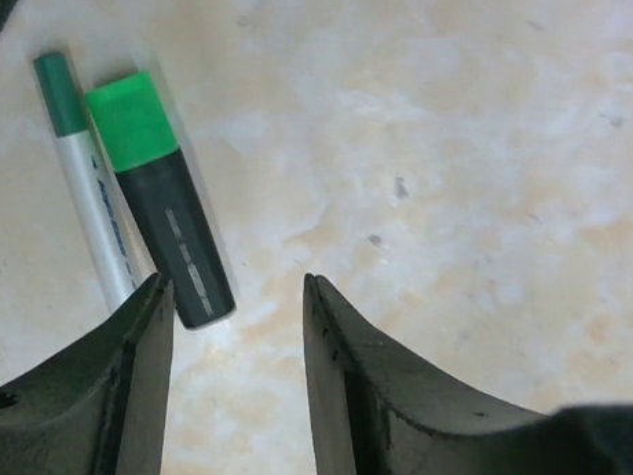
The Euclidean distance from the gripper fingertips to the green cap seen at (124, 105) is 10.3 cm.
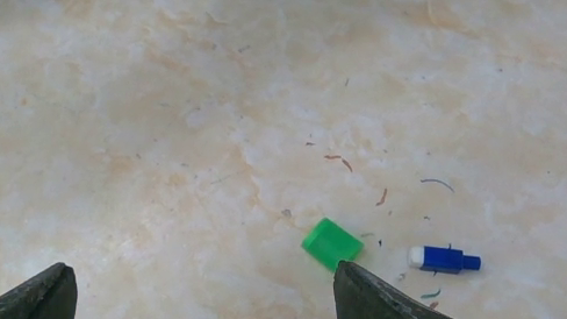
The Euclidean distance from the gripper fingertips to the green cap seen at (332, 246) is 18.6 cm.
